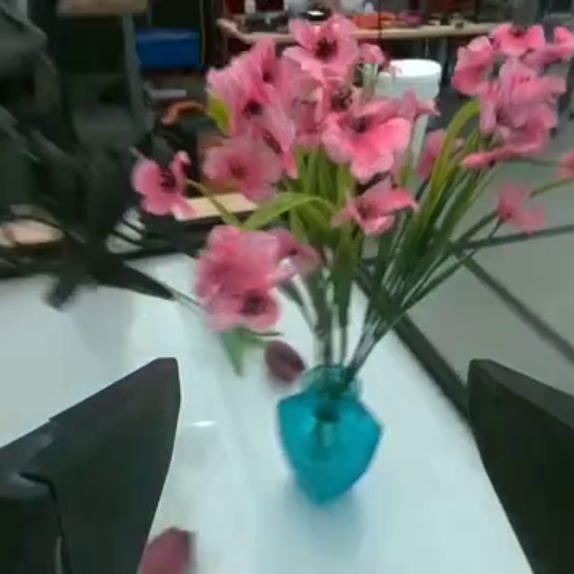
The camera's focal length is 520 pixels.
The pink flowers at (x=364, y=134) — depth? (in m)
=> Looks like 0.222 m.
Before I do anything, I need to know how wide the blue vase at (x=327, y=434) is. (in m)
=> Close to 0.081 m.
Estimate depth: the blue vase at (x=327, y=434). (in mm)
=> Around 407 mm.
